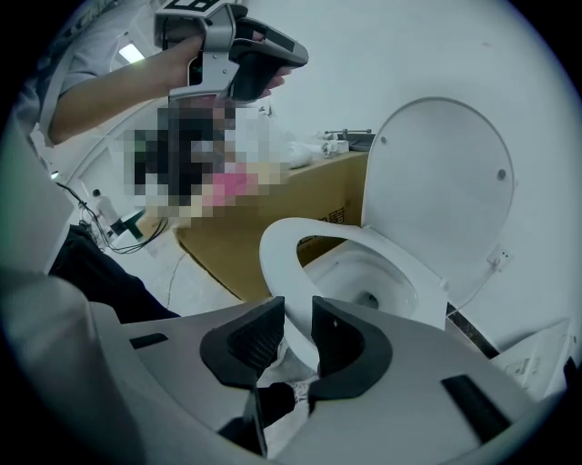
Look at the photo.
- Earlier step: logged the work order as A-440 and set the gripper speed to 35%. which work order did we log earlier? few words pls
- Work order A-440
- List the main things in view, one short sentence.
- There's a toilet with its lid up, a cardboard box, a wall outlet, some cables, an arm holding a grey and black device, and black gripper jaws up front.
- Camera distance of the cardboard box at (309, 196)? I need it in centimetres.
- 43.8 cm.
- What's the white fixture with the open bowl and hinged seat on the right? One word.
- Toilet
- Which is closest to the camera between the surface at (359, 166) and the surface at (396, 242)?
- The surface at (396, 242).
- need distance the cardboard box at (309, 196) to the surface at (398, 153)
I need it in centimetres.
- 27.9 cm.
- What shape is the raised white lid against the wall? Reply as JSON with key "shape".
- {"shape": "oval"}
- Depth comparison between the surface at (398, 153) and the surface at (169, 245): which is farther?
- The surface at (169, 245).
